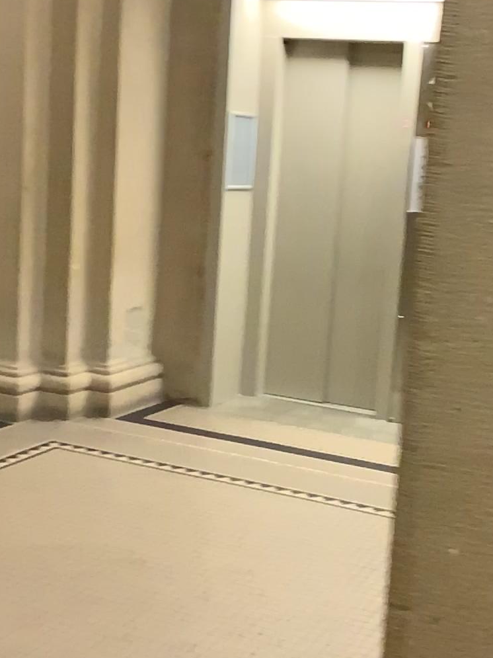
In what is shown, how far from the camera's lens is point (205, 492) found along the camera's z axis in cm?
472

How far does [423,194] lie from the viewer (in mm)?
927

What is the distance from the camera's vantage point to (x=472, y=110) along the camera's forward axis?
2.96ft

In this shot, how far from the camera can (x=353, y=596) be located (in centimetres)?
367

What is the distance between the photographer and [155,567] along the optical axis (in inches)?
153

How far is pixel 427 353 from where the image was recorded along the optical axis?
949mm

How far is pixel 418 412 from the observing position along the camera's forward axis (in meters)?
0.96

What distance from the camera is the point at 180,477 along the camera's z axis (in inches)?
193

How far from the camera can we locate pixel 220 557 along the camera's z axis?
3998 mm
